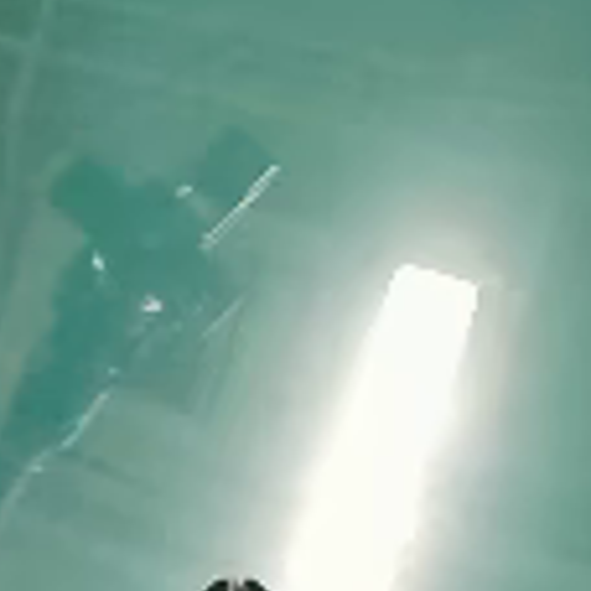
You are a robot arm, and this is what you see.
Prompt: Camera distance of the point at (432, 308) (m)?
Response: 0.372 m

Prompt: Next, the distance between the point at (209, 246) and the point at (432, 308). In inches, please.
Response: 3.2 in

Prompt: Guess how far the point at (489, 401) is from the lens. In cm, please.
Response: 36.1 cm

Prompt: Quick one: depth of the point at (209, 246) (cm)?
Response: 40.4 cm

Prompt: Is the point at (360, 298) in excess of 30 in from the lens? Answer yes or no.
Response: No

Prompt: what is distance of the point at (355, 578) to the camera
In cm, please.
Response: 36.9 cm

